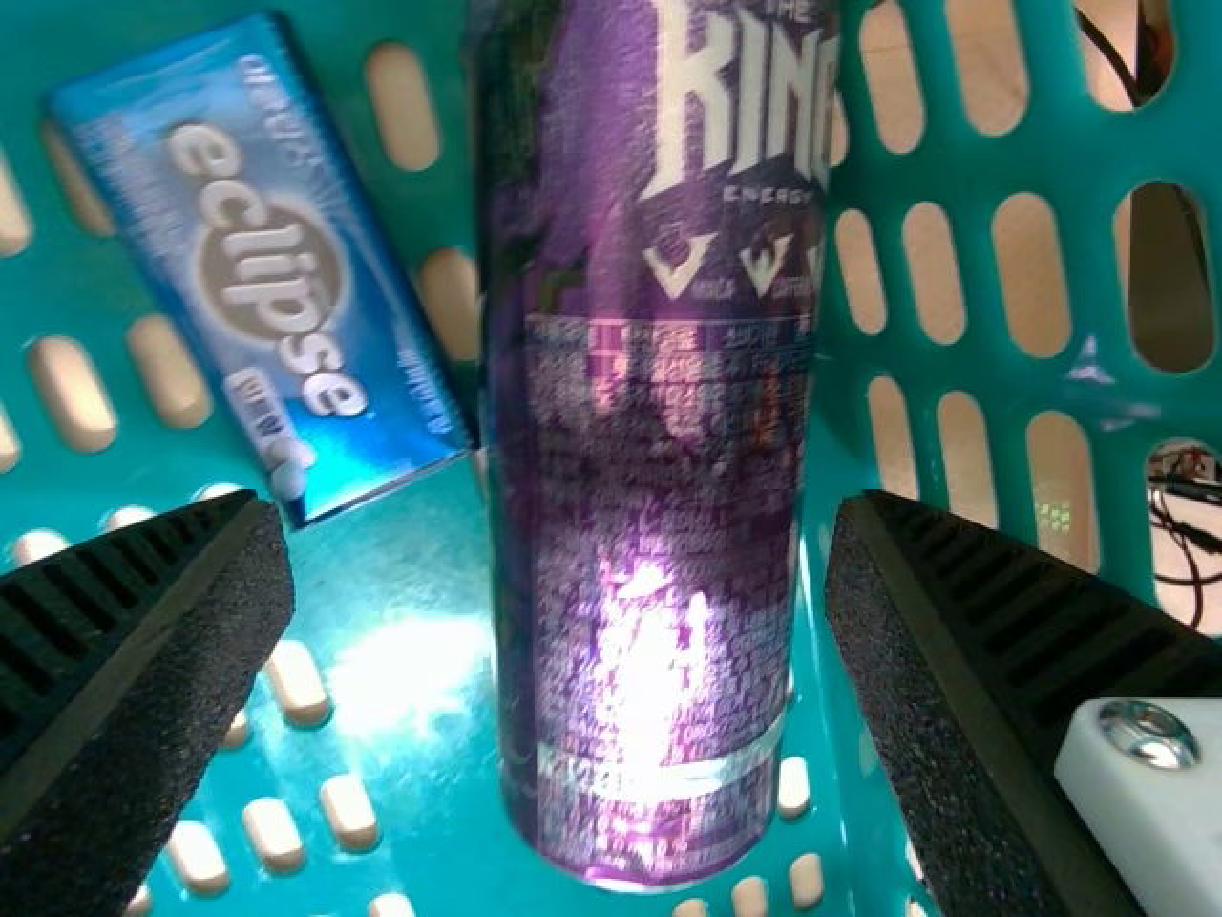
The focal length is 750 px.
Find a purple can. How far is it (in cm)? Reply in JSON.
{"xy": [657, 572], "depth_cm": 11.2}
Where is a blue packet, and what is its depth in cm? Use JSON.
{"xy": [287, 268], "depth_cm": 12.9}
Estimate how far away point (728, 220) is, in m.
0.100
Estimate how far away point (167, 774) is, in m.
0.085
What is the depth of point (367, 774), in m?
0.176
